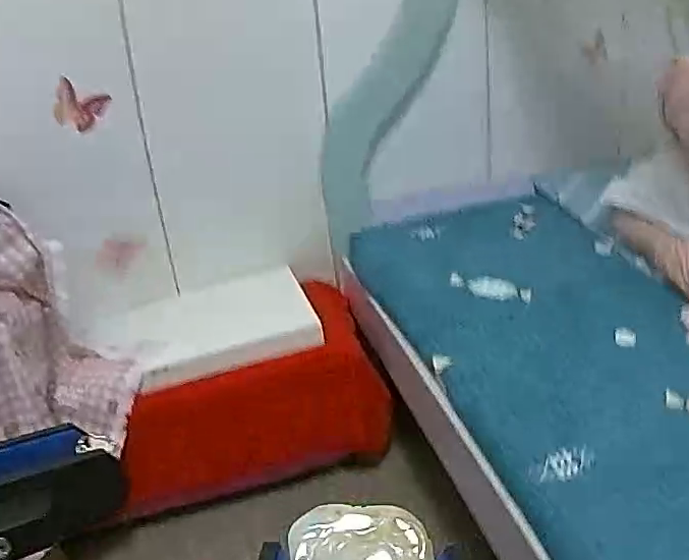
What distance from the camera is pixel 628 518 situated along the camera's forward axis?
2.238 ft

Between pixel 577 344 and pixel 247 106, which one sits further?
pixel 247 106

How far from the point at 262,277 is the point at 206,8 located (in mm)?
629

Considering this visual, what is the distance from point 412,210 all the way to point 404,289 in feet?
1.111

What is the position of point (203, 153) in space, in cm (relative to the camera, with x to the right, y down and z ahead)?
(-30.6, -28.5, 134.2)

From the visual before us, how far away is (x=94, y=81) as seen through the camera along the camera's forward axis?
47.55 inches

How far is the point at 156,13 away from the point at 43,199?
0.464 metres

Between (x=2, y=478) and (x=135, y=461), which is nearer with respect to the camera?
(x=2, y=478)

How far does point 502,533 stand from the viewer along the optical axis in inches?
31.66

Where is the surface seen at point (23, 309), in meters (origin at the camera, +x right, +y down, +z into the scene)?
(-0.578, 0.030, 1.034)

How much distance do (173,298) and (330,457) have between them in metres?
0.514

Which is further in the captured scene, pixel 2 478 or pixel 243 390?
pixel 243 390

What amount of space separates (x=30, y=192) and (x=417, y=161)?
0.886 m

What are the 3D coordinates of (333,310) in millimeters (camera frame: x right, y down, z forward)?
(-25, 67, 1407)

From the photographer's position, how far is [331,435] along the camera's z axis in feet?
4.256

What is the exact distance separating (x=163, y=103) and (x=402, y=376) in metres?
0.757

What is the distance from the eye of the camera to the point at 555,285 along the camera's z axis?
120.0cm

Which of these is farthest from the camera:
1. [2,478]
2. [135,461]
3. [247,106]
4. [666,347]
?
[247,106]

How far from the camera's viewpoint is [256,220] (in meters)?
1.442

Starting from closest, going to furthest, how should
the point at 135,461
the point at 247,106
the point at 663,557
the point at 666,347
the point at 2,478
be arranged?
the point at 2,478 < the point at 663,557 < the point at 666,347 < the point at 135,461 < the point at 247,106

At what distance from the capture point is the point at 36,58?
3.762ft

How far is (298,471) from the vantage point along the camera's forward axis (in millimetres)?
1325

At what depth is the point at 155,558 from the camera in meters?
1.198
